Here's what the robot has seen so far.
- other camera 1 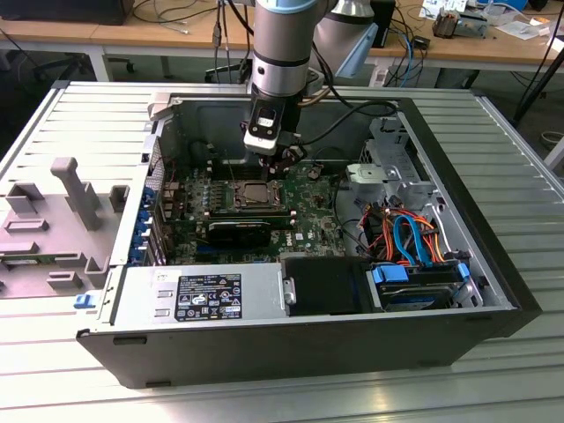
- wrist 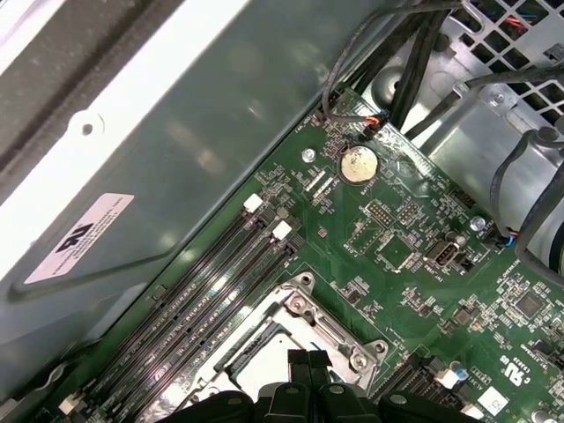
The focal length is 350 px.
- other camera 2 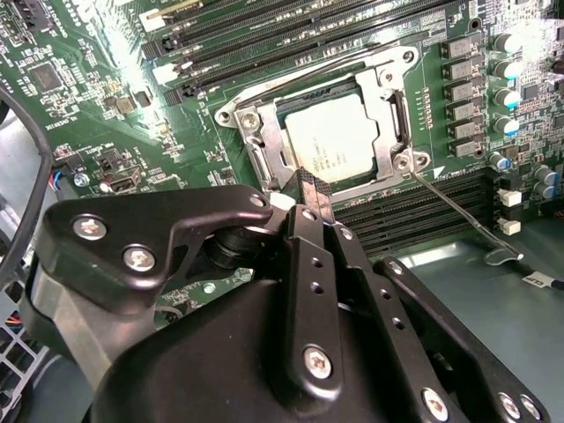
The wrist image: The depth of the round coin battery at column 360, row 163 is 7 inches.
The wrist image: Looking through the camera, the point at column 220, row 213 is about 8 inches away.
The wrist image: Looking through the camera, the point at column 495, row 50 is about 7 inches away.
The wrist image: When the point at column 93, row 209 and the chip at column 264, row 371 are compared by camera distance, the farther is the chip at column 264, row 371.
